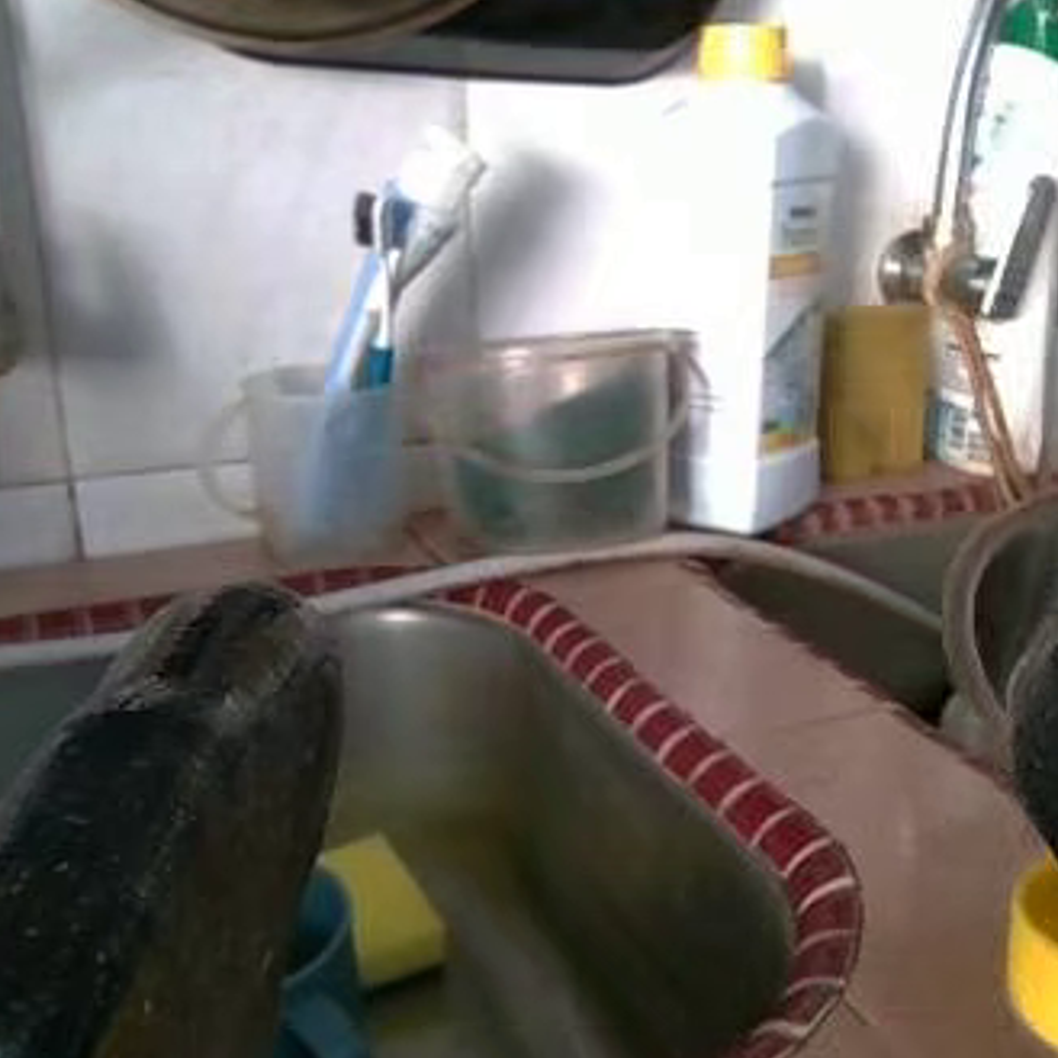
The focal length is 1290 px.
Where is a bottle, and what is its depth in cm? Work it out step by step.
Location: (750, 159)
Opposite edges: (724, 528), (758, 27)
Apparent size = √((758 - 724)² + (528 - 27)²) = 502 px
True size ≈ 22.6 cm
Depth = focal length × true size / apparent size = 1290 × 22.6 / 502 = 58.1 cm
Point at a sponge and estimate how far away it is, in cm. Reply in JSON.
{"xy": [400, 934], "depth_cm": 53.4}
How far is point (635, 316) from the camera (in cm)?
62.6
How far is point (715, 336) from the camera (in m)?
0.59
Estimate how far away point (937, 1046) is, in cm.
28.3
